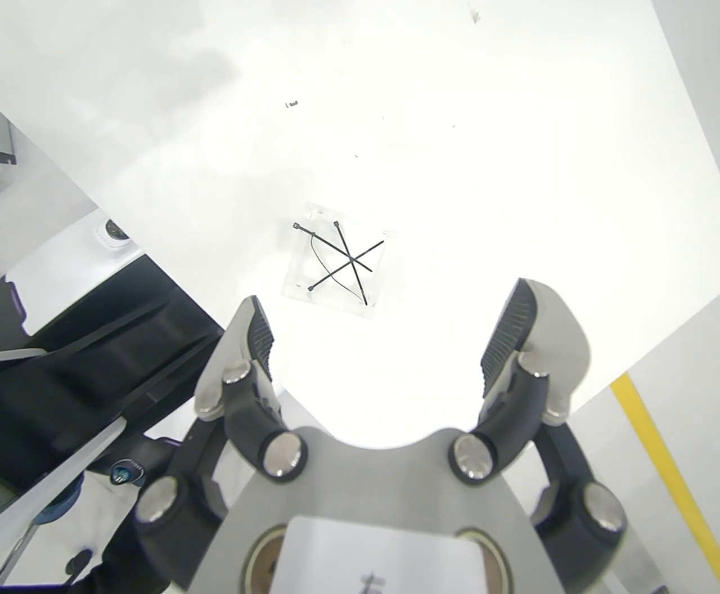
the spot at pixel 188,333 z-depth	0.599 meters.
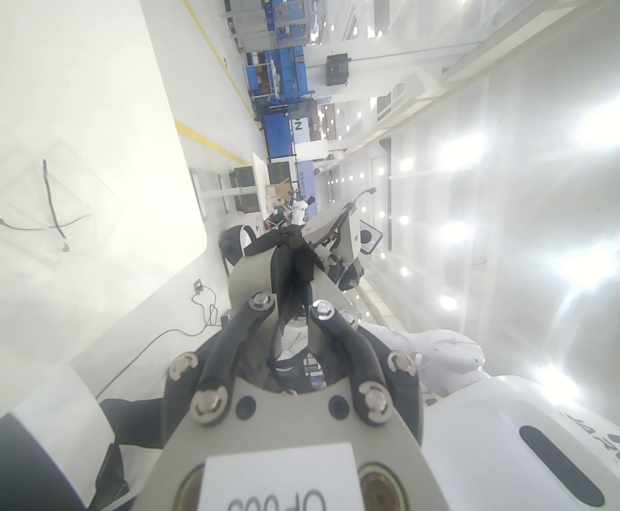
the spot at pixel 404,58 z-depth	4.269 meters.
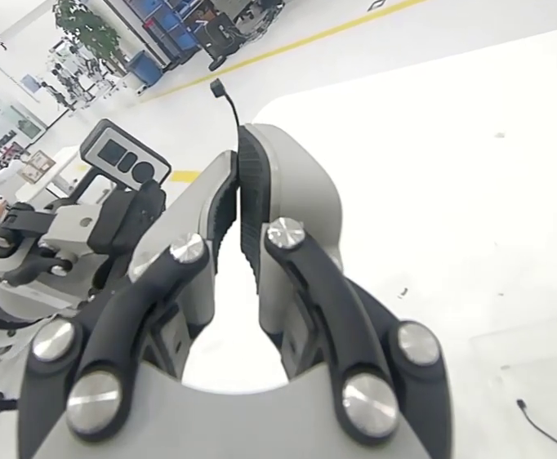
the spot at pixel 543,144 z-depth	0.378 meters.
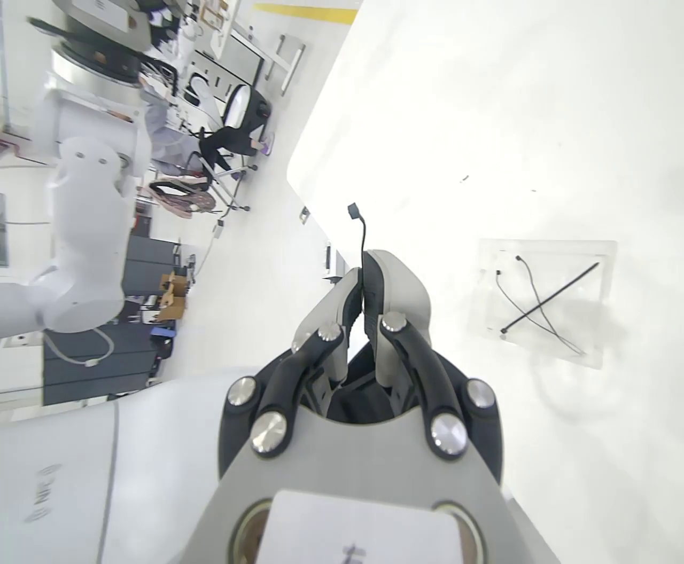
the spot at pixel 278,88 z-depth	2.438 meters.
